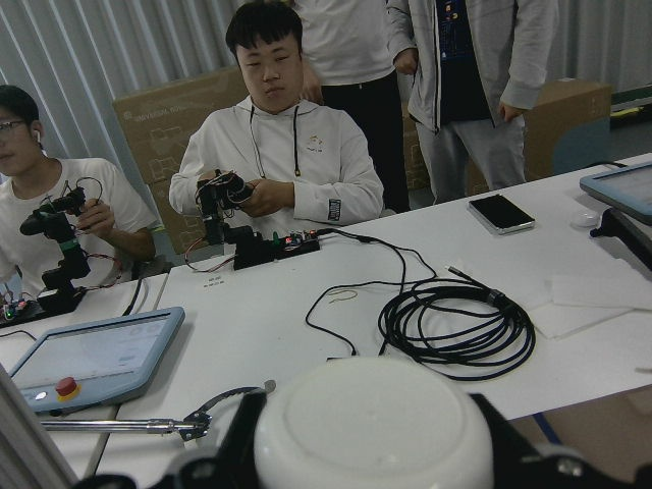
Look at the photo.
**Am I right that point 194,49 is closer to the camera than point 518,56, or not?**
No

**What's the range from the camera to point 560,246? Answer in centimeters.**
87.6 cm

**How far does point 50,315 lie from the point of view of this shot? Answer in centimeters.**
103.5 cm

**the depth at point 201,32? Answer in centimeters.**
288.1 cm

